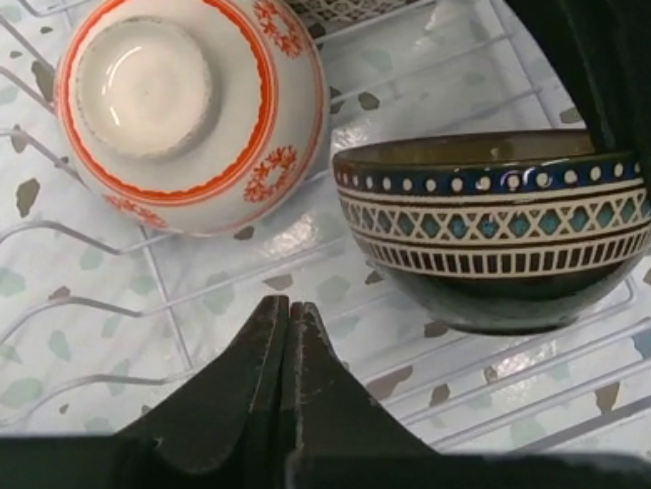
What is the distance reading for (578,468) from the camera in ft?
0.11

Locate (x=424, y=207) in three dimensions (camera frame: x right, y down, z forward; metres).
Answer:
(0.028, -0.011, 0.183)

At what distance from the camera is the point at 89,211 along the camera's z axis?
12.39 inches

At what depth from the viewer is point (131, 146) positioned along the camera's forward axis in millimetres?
220

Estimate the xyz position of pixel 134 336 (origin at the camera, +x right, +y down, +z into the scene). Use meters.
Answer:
(-0.090, 0.043, 0.309)

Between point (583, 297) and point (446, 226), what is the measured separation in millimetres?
50

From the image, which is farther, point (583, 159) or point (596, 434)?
point (596, 434)

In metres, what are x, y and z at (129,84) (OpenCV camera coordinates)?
(-0.067, -0.055, 0.220)

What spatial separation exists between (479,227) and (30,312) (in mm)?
227

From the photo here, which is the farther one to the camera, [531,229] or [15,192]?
[15,192]

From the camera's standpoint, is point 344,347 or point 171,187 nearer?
point 171,187

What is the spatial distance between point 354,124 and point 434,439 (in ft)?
0.50

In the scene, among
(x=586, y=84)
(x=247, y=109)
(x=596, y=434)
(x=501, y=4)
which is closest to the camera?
(x=586, y=84)

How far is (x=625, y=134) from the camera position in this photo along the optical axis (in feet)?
0.56

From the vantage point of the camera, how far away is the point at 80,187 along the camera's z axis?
315 mm

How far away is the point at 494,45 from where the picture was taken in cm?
31.6

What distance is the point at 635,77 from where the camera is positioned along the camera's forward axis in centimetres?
14.7

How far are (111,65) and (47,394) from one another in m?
0.17

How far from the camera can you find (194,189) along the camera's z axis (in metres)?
0.23

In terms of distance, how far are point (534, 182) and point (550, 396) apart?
6.40 inches

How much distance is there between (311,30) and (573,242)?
0.18 m

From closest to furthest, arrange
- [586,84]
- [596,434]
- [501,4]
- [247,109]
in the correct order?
[586,84] → [247,109] → [596,434] → [501,4]

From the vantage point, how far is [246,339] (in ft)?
0.38
